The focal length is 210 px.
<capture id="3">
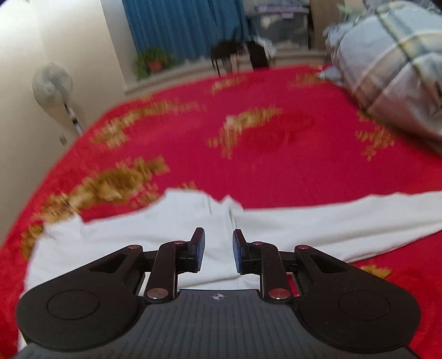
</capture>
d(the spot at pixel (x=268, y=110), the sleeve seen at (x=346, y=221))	20.6 in.
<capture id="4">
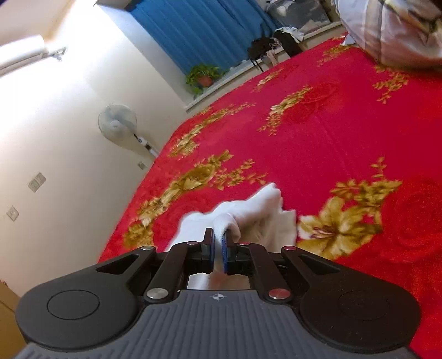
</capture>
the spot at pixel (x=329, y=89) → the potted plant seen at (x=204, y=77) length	74.5 in.
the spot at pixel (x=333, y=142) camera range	16.4 in.
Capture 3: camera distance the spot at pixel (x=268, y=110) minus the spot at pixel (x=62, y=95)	-26.5 in.
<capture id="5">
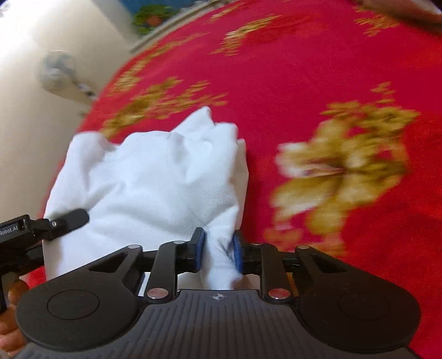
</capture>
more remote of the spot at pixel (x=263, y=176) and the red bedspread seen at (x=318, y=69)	The red bedspread seen at (x=318, y=69).
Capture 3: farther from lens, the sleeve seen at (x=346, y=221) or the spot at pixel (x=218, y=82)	The spot at pixel (x=218, y=82).
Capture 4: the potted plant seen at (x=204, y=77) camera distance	85.7 in.
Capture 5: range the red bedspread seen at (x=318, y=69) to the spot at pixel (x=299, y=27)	10.3 in.
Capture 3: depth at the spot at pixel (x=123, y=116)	41.4 in.
